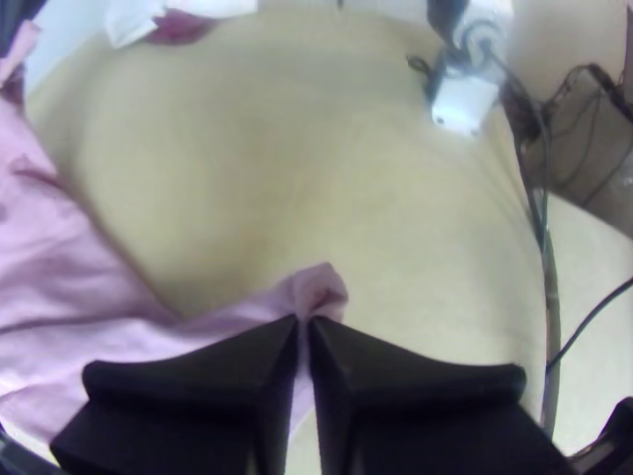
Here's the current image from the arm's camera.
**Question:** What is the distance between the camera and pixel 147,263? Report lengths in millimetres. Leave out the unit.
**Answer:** 180

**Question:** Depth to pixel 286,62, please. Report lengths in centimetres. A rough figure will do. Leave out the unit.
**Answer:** 30

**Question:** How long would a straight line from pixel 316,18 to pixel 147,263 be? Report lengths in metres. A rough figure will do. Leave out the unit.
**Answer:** 0.42

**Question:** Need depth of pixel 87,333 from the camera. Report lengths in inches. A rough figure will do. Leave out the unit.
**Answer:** 6

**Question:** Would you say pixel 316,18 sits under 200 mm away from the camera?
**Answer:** no

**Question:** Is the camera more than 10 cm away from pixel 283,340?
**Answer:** no

